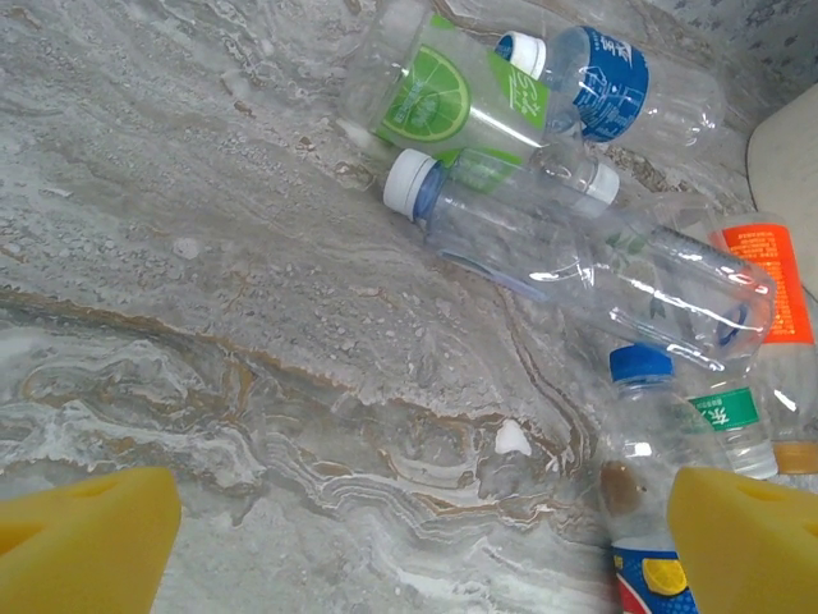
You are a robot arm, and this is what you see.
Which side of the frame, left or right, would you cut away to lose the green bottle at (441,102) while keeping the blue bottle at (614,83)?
left

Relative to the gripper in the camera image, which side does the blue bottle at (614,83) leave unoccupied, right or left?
left

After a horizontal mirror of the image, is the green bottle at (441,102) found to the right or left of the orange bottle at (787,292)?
right

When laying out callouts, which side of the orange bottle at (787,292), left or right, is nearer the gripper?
left

